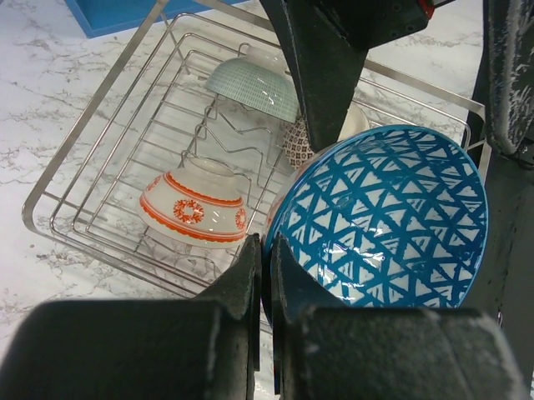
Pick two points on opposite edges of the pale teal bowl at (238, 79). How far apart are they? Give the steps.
Physical span: about 4.4 cm
Opposite edges: (248, 106), (265, 67)
Span in pixels = sqrt((265 - 248)^2 + (106 - 67)^2) = 43 px
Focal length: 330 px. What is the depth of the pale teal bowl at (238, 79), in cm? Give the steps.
Depth = focal length * physical span / span in pixels = 330 * 4.4 / 43 = 33.8 cm
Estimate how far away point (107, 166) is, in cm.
42.2
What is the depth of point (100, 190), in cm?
41.3
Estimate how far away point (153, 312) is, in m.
0.034
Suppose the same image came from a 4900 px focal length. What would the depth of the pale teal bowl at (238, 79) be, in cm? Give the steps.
Depth = focal length * physical span / span in pixels = 4900 * 4.4 / 43 = 501.4 cm
